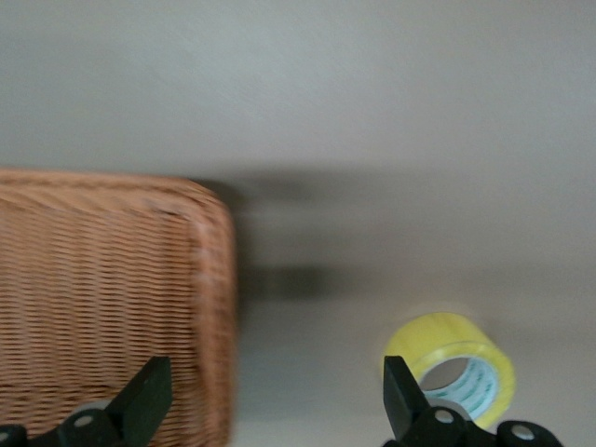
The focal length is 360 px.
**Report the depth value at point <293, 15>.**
The camera is 10.5 inches from point <293, 15>.

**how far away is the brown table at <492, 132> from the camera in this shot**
The camera can't see the brown table from here.

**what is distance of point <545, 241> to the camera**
The depth is 13.2 inches.

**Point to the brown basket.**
<113, 279>

